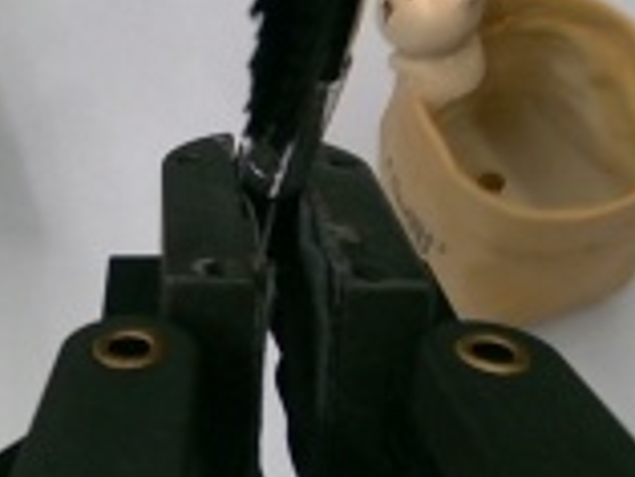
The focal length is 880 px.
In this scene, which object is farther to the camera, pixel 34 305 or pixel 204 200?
pixel 34 305

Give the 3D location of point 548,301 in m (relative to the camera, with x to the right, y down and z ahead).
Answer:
(0.063, 0.017, 0.265)

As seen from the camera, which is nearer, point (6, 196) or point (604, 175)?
point (604, 175)

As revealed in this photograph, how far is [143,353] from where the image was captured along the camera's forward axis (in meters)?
0.075

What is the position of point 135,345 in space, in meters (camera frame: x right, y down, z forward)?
(-0.016, 0.009, 0.075)

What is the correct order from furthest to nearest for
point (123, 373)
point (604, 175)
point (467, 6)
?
point (604, 175) → point (467, 6) → point (123, 373)

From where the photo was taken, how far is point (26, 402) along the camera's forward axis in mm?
282

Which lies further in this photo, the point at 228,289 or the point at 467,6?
the point at 467,6

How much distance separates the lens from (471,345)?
78 millimetres

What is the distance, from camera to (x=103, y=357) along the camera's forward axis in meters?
0.072

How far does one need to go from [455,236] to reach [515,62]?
0.213 feet

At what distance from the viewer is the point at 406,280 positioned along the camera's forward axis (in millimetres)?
81

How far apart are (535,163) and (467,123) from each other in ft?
0.088

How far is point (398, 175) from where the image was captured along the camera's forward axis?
0.862 feet

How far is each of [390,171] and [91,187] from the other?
0.375ft

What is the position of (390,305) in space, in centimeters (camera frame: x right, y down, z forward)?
(0.6, 0.6, 8.1)

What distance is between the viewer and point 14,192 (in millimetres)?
320

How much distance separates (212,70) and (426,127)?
0.135 metres

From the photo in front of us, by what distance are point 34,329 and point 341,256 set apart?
233mm

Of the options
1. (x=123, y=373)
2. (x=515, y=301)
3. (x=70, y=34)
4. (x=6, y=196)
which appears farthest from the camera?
(x=70, y=34)

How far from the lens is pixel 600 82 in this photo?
0.867 ft

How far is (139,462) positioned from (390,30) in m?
0.183

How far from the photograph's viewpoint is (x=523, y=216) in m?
0.220
